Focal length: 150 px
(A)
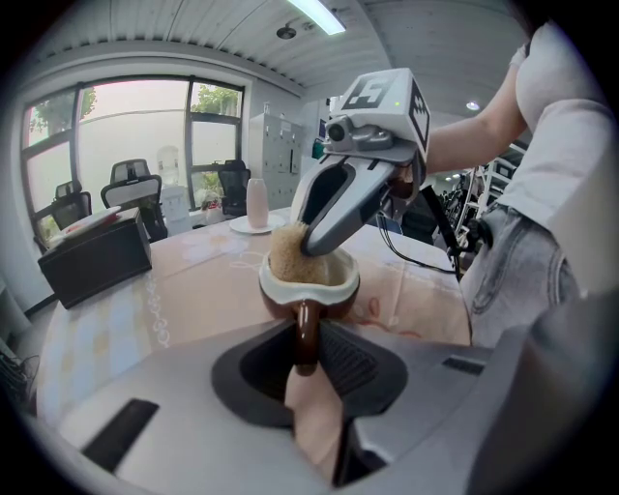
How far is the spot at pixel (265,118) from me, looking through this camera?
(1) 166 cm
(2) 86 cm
1
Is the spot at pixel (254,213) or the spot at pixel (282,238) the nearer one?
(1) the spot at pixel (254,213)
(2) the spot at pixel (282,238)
2
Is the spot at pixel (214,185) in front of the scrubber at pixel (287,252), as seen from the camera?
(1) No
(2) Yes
1
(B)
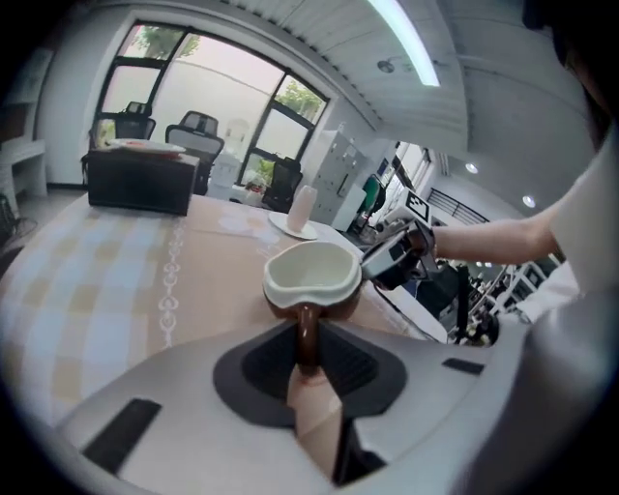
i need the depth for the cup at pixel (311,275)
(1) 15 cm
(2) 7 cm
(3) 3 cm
1
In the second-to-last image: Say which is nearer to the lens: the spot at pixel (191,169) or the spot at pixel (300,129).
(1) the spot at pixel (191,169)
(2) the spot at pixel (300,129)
1
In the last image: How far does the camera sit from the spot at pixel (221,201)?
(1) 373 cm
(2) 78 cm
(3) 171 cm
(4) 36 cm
4
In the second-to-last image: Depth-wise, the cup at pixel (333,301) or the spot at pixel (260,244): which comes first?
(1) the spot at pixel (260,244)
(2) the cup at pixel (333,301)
2
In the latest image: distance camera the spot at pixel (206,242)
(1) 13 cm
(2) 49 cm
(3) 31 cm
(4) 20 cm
4
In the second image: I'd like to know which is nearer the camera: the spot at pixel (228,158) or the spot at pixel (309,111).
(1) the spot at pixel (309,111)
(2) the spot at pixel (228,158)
2
